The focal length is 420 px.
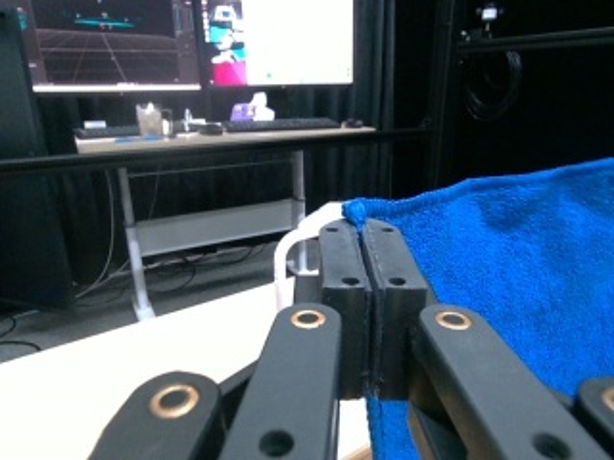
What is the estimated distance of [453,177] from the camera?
5.403 feet

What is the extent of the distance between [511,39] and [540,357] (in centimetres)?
138.5

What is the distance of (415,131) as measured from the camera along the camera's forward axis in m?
1.500

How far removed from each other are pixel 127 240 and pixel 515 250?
1.632m

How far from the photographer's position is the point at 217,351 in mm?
464

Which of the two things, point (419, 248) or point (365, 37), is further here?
point (365, 37)

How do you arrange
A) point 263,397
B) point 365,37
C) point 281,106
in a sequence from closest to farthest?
point 263,397, point 281,106, point 365,37

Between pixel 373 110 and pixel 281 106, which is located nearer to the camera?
pixel 281 106

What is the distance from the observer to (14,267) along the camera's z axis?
1519 mm

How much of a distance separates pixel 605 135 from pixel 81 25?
64.53 inches

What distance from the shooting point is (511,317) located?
0.173 m

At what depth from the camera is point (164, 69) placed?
5.035ft

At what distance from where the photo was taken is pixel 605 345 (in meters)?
0.186

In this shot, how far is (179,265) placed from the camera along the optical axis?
2.185 meters

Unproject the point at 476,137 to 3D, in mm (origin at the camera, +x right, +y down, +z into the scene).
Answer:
(633, -348, 1539)

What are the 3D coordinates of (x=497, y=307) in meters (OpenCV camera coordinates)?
(0.079, 0.032, 0.171)

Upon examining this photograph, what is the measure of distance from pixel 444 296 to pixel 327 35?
175.1 centimetres

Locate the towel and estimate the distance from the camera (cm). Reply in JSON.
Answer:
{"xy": [568, 252], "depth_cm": 17.9}
